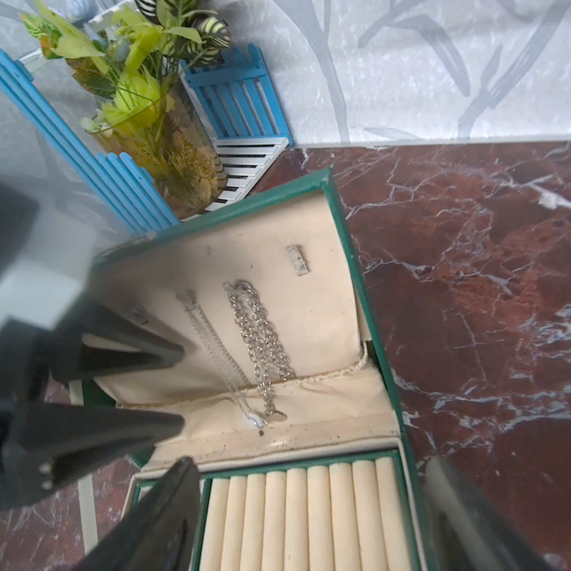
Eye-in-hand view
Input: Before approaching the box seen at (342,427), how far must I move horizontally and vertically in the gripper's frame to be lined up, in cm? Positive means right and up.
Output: (2.0, -8.8)
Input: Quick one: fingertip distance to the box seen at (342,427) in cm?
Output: 12.9
